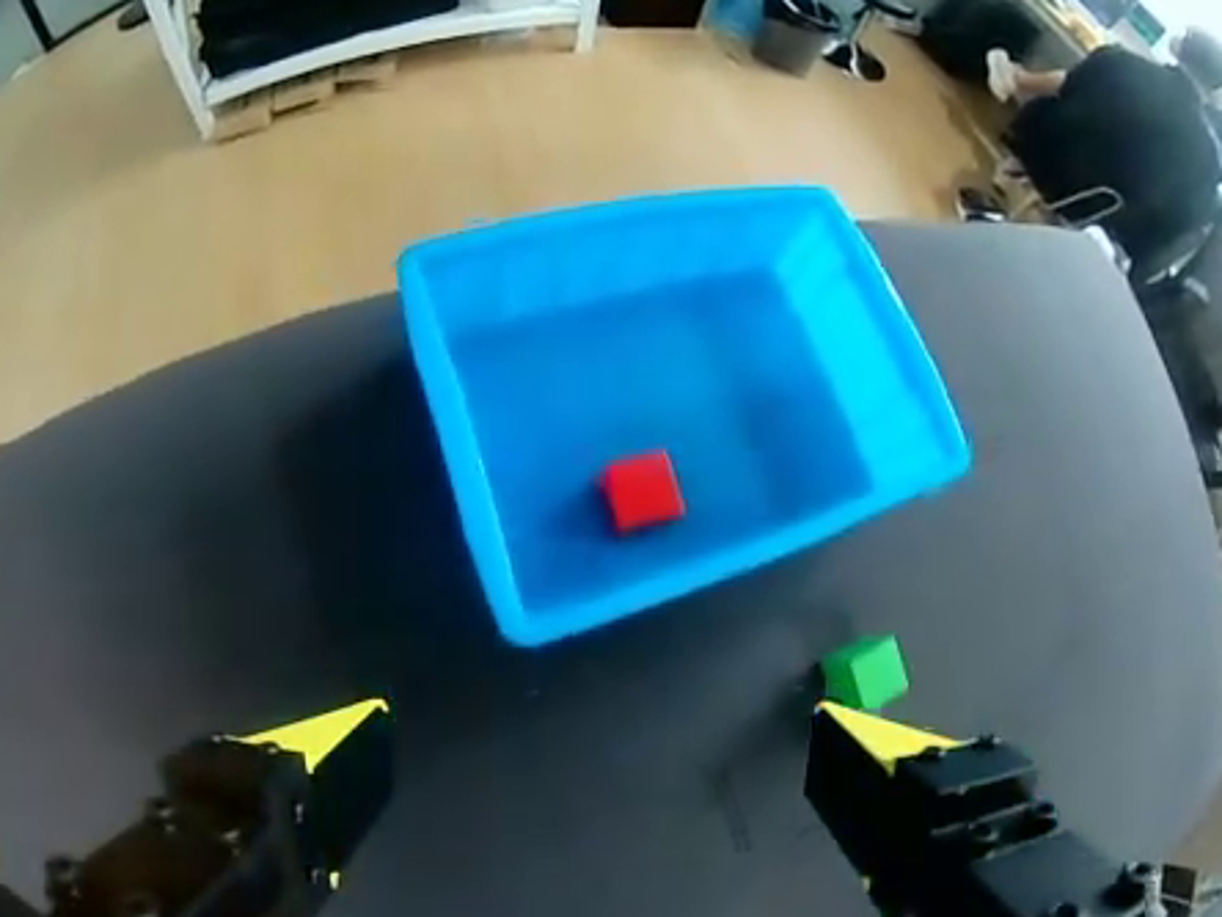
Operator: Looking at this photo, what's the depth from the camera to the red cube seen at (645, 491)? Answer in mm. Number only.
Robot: 246
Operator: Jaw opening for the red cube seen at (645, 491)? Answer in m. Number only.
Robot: 0.035
